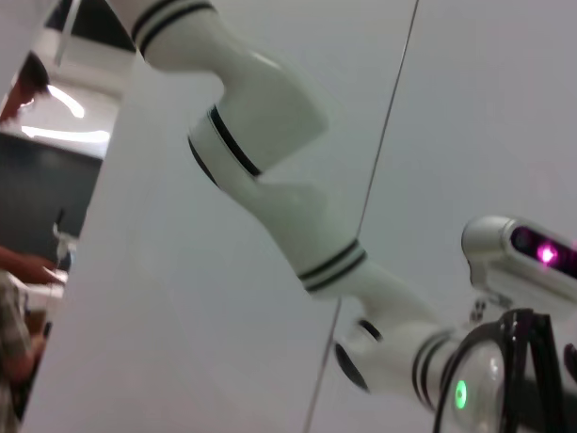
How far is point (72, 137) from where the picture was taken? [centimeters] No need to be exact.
236 cm

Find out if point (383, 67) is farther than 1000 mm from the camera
no

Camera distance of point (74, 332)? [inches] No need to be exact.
29 in

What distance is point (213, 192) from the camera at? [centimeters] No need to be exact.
78 cm

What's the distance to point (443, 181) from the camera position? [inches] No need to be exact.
31 in

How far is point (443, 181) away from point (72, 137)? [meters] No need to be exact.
1.93 m

